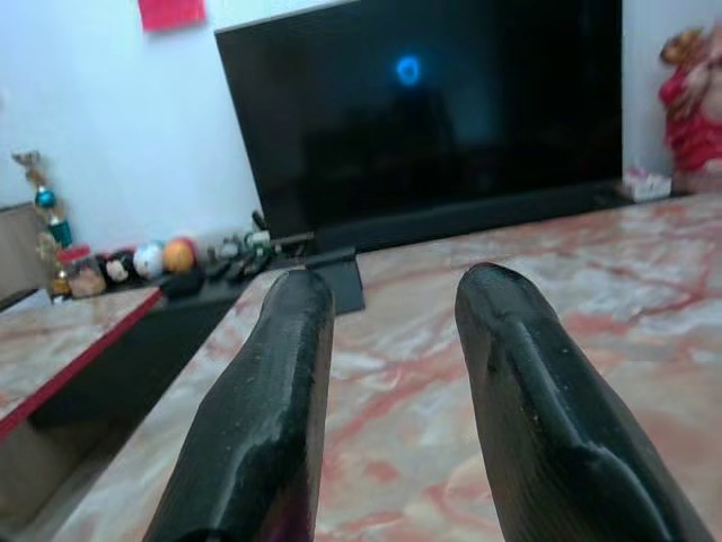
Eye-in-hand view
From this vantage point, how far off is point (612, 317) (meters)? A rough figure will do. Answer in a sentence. From where the picture was taken, point (612, 317) is about 0.47 m away.
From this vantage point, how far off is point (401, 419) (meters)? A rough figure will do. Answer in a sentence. From where the picture was taken, point (401, 419) is about 0.39 m away.
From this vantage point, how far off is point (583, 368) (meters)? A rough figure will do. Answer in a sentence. From where the picture was taken, point (583, 368) is about 0.07 m away.
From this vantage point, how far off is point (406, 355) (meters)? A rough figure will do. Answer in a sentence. From where the picture was taken, point (406, 355) is about 0.49 m away.
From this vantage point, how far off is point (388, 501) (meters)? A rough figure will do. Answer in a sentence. From where the picture was taken, point (388, 501) is about 0.31 m away.
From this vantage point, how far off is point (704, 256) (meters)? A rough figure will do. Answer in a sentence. From where the picture was taken, point (704, 256) is about 0.55 m away.
